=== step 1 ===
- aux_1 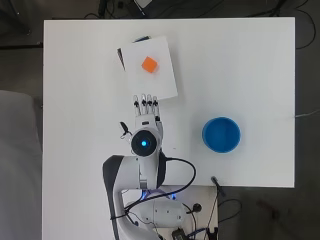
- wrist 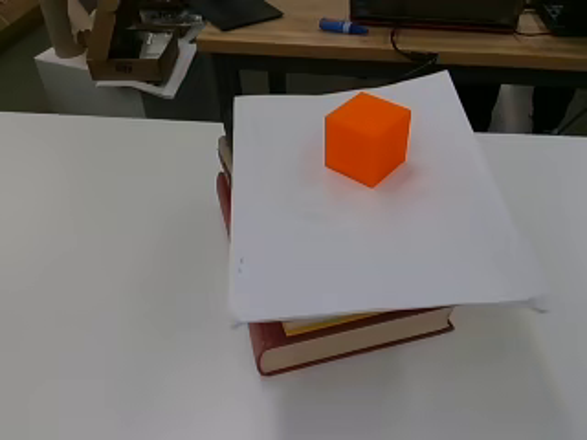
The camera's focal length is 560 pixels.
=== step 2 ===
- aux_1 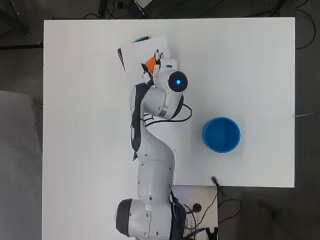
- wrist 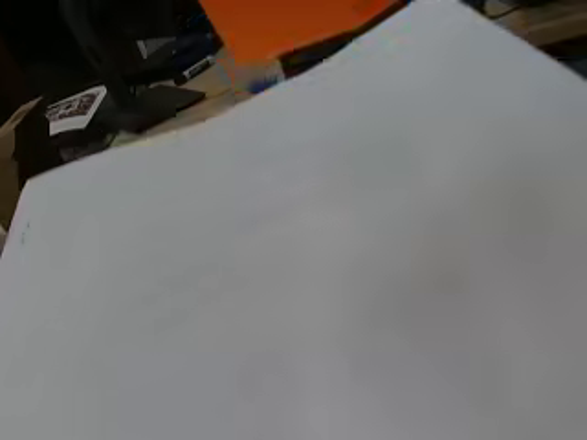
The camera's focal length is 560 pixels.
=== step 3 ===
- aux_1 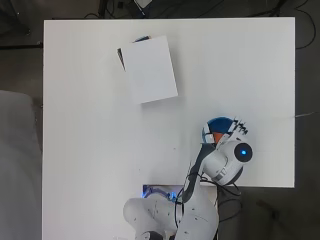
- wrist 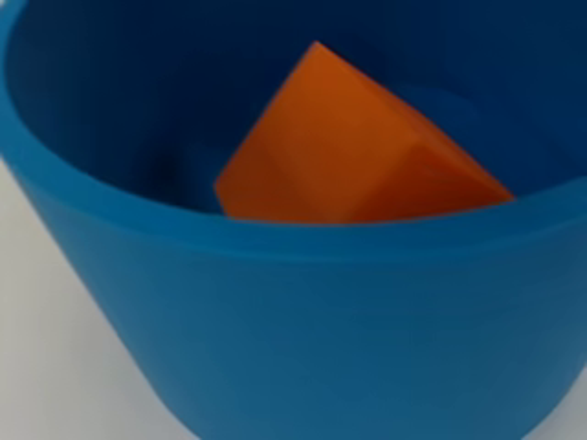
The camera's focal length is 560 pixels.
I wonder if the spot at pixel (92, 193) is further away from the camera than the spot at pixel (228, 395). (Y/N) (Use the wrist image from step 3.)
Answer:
N
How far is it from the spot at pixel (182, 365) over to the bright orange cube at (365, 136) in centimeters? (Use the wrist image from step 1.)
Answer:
around 25.3 centimetres
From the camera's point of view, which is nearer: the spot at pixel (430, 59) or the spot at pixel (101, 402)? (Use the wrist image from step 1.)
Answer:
the spot at pixel (101, 402)
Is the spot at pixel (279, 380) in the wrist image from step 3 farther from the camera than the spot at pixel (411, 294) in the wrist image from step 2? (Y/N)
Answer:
N
